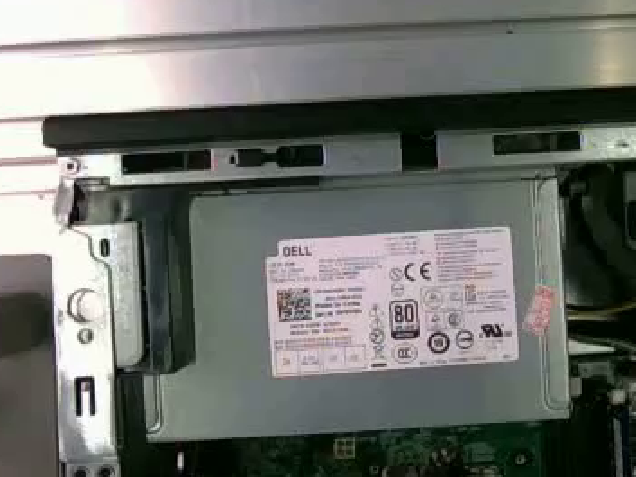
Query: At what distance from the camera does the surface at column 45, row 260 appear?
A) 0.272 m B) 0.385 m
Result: B)
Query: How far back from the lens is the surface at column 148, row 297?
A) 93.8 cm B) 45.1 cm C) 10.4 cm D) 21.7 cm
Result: D)
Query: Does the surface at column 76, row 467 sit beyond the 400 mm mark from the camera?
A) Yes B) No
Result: B)
